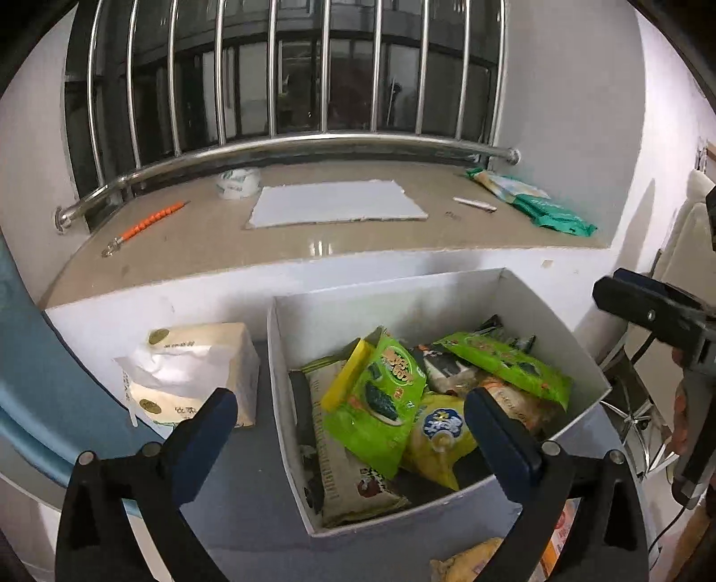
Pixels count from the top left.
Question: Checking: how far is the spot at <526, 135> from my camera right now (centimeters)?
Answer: About 59.8 cm

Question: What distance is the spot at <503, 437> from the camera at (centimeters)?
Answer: About 7.4 cm

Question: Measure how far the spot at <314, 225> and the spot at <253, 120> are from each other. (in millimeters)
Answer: About 441 mm

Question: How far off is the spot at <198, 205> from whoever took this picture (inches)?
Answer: About 18.2 in

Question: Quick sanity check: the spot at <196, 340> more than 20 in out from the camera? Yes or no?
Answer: No

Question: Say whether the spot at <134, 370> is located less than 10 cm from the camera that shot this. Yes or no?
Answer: No

